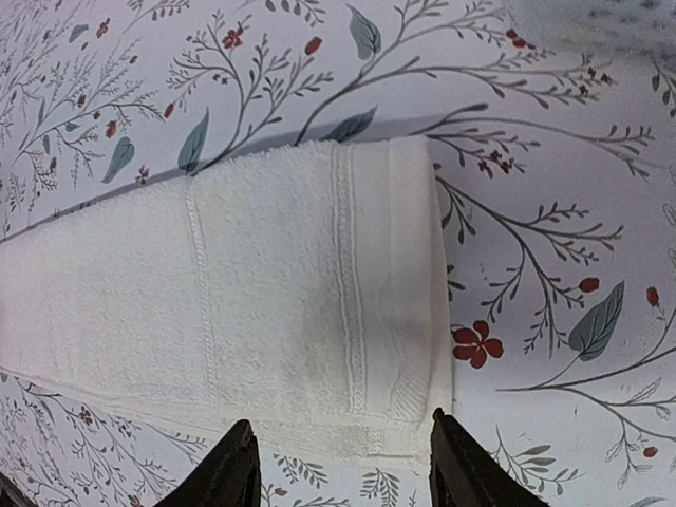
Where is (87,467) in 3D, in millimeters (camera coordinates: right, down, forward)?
(-202, 173, 202)

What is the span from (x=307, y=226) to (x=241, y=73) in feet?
0.295

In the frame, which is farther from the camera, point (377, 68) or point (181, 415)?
point (181, 415)

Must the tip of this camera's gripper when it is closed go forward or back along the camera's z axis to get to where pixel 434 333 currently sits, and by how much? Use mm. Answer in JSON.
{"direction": "forward", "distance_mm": 32}

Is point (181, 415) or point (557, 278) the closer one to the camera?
point (557, 278)

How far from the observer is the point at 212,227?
5.82 inches

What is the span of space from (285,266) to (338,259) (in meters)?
0.023

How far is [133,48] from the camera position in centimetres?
18.1

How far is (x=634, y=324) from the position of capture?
4.16 inches

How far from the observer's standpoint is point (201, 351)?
0.522 ft

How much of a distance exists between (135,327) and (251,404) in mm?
80

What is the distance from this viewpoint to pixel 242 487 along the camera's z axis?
7.8 cm

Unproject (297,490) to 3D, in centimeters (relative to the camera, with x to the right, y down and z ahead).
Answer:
(-2.1, 11.5, 14.7)

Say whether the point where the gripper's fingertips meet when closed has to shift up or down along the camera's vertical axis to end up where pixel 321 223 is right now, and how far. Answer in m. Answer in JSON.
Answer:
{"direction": "up", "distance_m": 0.062}

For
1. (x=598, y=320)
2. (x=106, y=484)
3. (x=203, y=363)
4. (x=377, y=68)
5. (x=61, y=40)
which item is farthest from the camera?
(x=61, y=40)

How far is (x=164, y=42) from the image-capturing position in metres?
0.173

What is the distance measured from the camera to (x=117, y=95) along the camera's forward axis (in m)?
0.183

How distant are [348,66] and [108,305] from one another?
0.599ft

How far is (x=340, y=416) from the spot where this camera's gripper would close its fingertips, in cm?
4.7

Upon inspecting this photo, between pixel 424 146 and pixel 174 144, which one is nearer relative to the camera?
pixel 424 146

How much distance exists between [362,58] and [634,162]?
12.0 cm

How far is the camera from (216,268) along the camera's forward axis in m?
0.151

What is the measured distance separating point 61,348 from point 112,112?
0.548 feet

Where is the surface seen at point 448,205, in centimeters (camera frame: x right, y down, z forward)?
(4.0, -1.7, 12.9)

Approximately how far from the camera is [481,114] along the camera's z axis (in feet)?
0.407

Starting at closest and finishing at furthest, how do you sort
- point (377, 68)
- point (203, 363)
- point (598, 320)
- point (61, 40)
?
point (598, 320) → point (377, 68) → point (203, 363) → point (61, 40)

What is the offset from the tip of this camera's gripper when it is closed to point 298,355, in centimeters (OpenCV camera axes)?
(-1.8, -1.1, 4.5)
